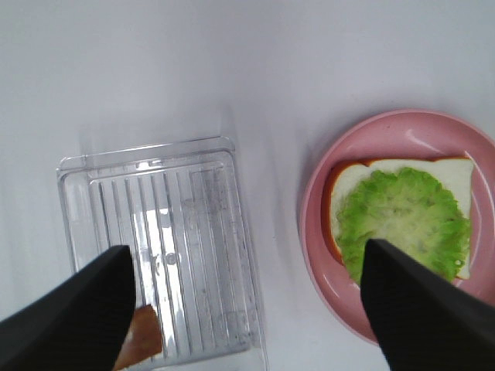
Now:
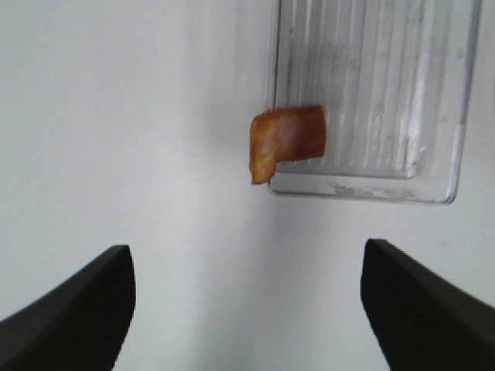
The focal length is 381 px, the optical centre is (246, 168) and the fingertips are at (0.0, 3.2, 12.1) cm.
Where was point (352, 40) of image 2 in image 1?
[164, 238]
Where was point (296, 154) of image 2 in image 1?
[135, 356]
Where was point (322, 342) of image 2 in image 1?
out of view
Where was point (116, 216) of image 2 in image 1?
out of view
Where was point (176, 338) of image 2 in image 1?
out of view
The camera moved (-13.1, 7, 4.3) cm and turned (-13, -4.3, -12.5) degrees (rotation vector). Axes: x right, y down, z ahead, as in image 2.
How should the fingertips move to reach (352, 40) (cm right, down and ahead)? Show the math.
Same point in image 1: (164, 238)
Lens distortion: small
Without the rotation = (164, 238) rotated by (13, 4.3, 12.5) degrees = (191, 135)
Parallax in x = 191 - 352 = -161 px
Pixels from centre = 191 - 246 = -55 px
Depth = (focal length * move right - pixels from centre * move ahead) / parallax = (381 * (-13.1) - (-55) * 4.3) / (-161) = (-4991.1 - (-236.5)) / (-161) = -4754.6 / (-161) = 29.5 cm
Right of the camera = (x - centre x) * depth / focal length = (352 - 246) * 29.5 / 381 = 8.2 cm
Down from the camera = (y - centre y) * depth / focal length = (40 - 168) * 29.5 / 381 = -9.9 cm
Offset = (right, down, depth) - fingertips = (8.2, -9.9, 29.5) - (0.0, 3.2, 12.1) = (8.2, -13.1, 17.4) cm
Between the fingers? no
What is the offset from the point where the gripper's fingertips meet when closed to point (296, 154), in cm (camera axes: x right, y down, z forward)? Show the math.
Same point in image 1: (135, 356)
Lens distortion: small
Without the rotation = (135, 356) rotated by (13, 4.3, 12.5) degrees = (147, 234)
Parallax in x = 147 - 296 = -149 px
Pixels from centre = 147 - 246 = -99 px
Depth = (focal length * move right - pixels from centre * move ahead) / parallax = (381 * (-13.1) - (-99) * 4.3) / (-149) = (-4991.1 - (-425.7)) / (-149) = -4565.4 / (-149) = 30.6 cm
Right of the camera = (x - centre x) * depth / focal length = (296 - 246) * 30.6 / 381 = 4.0 cm
Down from the camera = (y - centre y) * depth / focal length = (154 - 168) * 30.6 / 381 = -1.1 cm
Offset = (right, down, depth) - fingertips = (4.0, -1.1, 30.6) - (0.0, 3.2, 12.1) = (4.0, -4.3, 18.5) cm
Between the fingers? no
